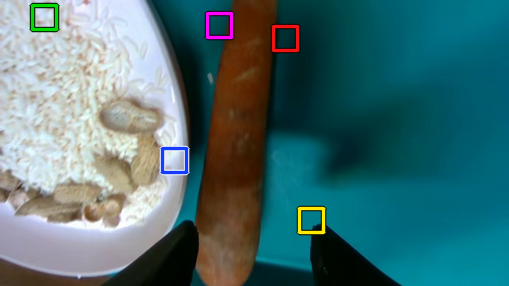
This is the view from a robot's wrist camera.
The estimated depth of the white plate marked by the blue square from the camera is 11.5 centimeters.
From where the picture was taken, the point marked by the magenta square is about 9.6 centimeters away.
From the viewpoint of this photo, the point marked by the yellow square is 12.3 centimeters away.
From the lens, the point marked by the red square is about 9.3 centimeters away.
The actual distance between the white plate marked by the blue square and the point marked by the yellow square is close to 7.0 centimeters.
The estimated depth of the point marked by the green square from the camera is 9.9 centimeters.
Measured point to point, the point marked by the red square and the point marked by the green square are 9.4 centimeters apart.
